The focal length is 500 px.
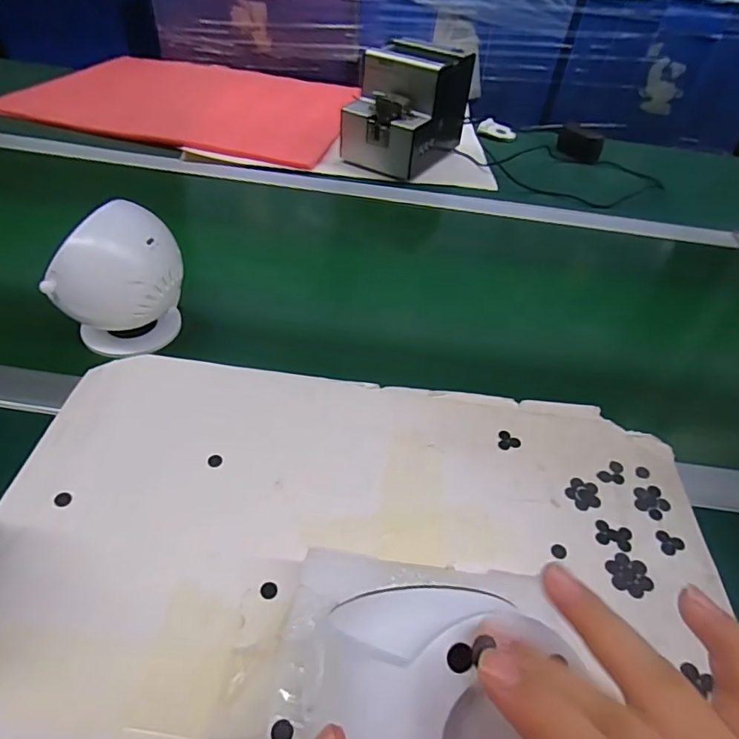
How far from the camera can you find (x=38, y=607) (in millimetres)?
304

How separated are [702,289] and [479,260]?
1.498ft

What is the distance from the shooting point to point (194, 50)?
103.1cm

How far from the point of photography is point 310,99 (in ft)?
3.71

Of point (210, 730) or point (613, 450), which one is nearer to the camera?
point (210, 730)

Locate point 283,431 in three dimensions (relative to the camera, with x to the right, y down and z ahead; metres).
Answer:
(-0.067, 0.049, 0.396)

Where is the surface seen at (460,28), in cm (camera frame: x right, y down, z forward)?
(17.7, -66.6, 98.5)

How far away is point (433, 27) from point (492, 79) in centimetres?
15.2

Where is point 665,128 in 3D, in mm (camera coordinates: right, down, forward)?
(618, -502, 1051)

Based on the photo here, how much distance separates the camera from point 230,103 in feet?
3.57

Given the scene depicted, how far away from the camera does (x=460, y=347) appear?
1222 millimetres

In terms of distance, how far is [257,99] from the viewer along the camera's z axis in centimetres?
110.4

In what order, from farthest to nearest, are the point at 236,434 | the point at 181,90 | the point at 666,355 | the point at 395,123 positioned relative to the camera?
1. the point at 181,90
2. the point at 666,355
3. the point at 395,123
4. the point at 236,434

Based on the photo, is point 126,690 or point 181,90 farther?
point 181,90

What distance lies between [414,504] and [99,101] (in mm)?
1020

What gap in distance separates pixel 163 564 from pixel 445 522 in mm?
193

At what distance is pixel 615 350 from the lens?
1.01 metres

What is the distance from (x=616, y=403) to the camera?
1.00 meters

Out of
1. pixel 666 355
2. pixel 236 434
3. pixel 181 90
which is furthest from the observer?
pixel 181 90

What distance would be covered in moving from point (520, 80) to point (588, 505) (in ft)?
3.13

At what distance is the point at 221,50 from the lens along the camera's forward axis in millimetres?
1019

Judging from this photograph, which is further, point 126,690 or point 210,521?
point 210,521

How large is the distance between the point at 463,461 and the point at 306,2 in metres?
0.98
